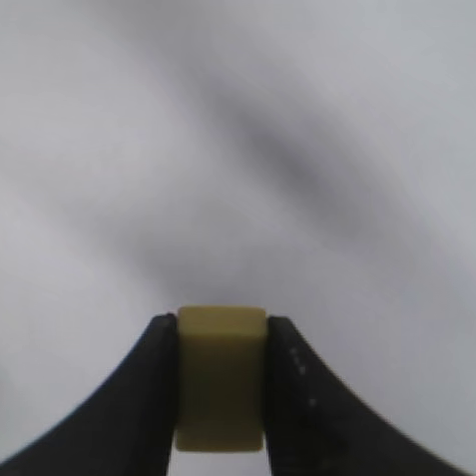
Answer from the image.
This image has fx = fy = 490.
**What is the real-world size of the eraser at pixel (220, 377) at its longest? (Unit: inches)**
1.4 in

